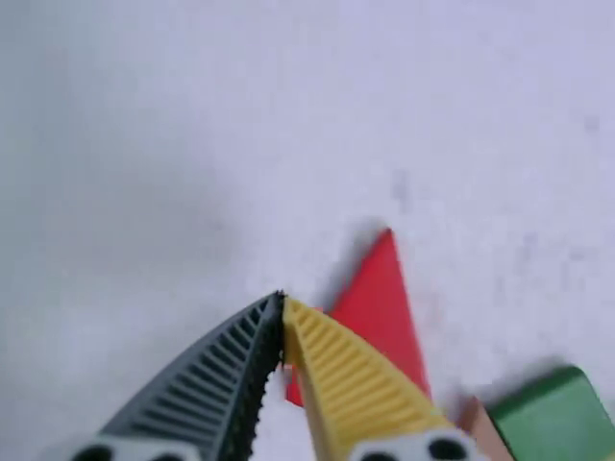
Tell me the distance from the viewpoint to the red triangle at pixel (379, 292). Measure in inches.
5.6in.
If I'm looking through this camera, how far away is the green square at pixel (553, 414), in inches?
5.8in.
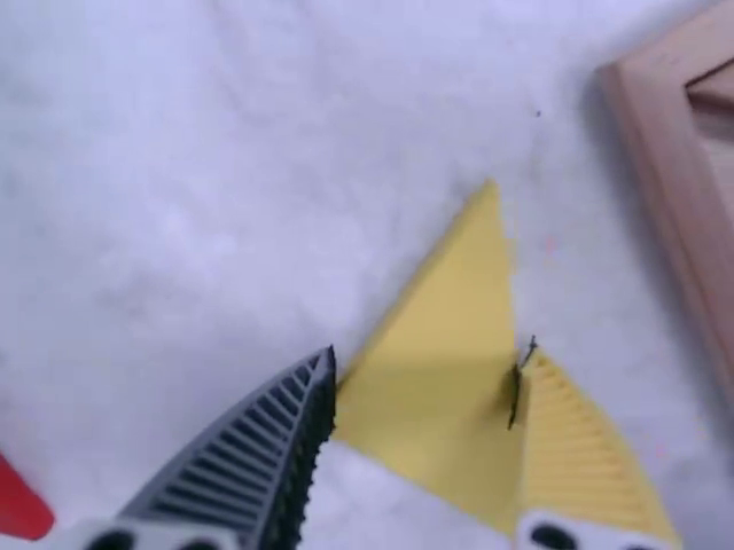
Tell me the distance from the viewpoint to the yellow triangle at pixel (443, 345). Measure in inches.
4.5in.
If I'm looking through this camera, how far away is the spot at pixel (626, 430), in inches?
5.0in.
